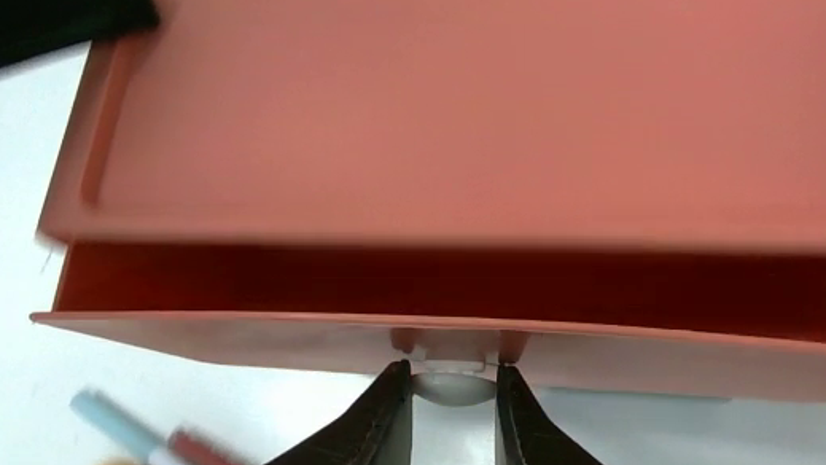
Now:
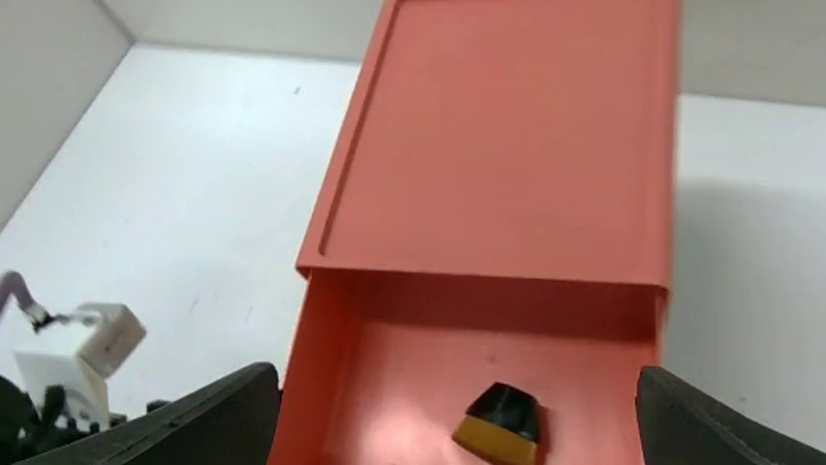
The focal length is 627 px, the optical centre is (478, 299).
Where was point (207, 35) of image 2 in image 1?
out of view
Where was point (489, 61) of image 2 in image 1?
out of view
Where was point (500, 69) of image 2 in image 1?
out of view
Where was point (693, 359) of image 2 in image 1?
hidden
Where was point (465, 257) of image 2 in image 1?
[416, 196]
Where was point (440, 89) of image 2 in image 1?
out of view
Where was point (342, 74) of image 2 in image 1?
out of view
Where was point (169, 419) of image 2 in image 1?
on the gripper
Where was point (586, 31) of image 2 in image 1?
out of view
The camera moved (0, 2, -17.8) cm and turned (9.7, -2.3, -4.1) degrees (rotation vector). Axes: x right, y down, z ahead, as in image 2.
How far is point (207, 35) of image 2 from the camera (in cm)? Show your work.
In image 1: out of view, so can't triangulate
Estimated depth ≈ 75.8 cm
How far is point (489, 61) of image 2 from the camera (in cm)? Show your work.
In image 1: out of view, so can't triangulate
Estimated depth ≈ 35.7 cm
